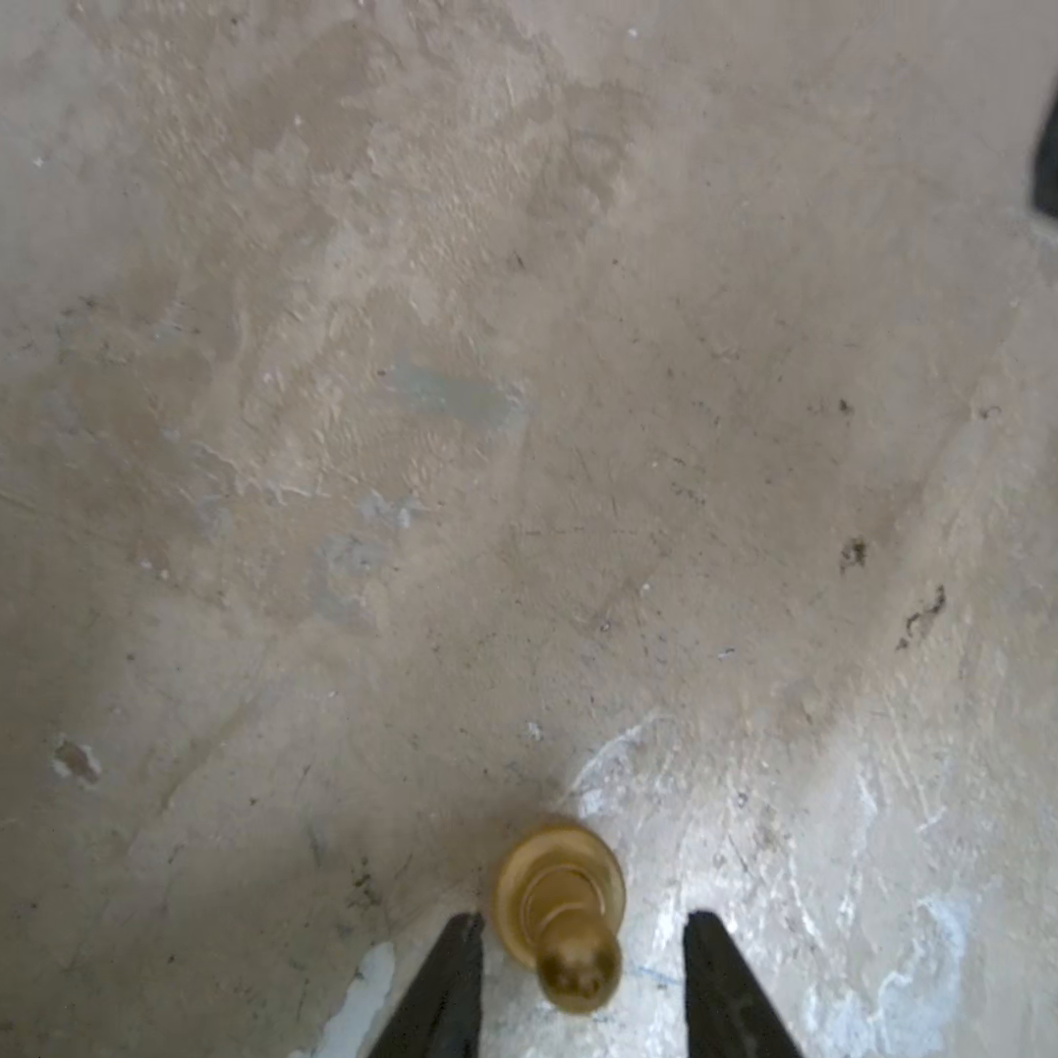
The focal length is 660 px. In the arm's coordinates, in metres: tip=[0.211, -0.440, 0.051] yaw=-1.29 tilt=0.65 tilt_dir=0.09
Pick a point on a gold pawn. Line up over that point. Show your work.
Gold pawn: at (560, 893)
Where the gripper would land: (590, 952)
Offset right in the image ≈ -0.003 m
Offset up in the image ≈ 0.003 m
Image right, in the arm's axes = (cos(yaw), sin(yaw)) = (cos(-1.29), sin(-1.29)) = (0.277, -0.961)
Image up, in the arm's axes = (-sin(yaw), cos(yaw)) = (0.961, 0.277)
Move = offset right × image right + offset up × image up = -0.003 × (0.277, -0.961) + 0.003 × (0.961, 0.277) = (0.002, 0.004) m
Goal = tip + move = (0.211, -0.440) + (0.002, 0.004) = (0.213, -0.436) m
Length of the move = √(0.002² + 0.004²) = 0.004 m
Lined up before the move (within 0.02 m)? 0.004 < 0.02, so yes
